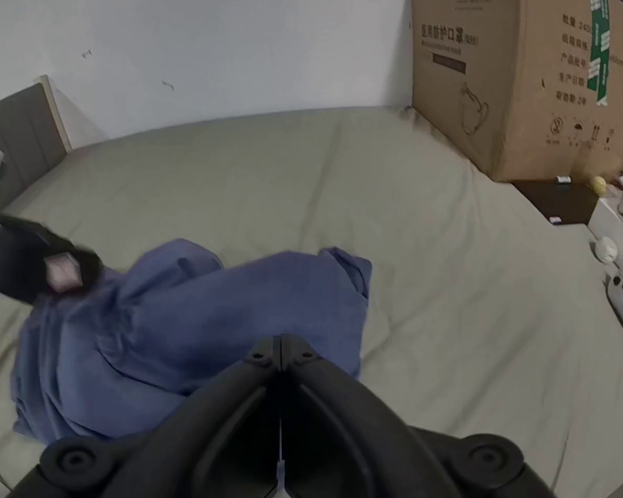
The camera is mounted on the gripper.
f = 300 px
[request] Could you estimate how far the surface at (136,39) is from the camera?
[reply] around 77.4cm
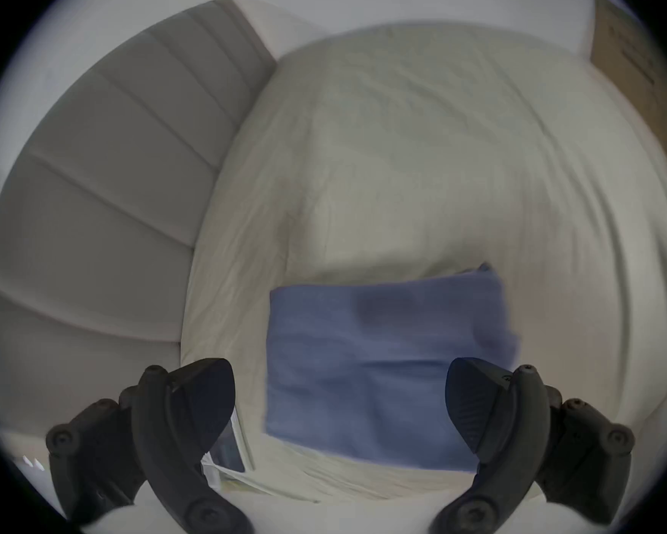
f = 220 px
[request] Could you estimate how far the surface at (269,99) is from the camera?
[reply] around 40.7cm
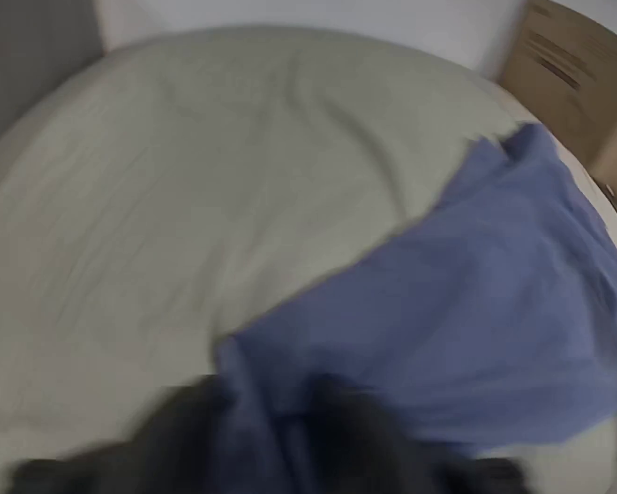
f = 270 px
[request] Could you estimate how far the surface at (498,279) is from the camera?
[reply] around 15.3cm
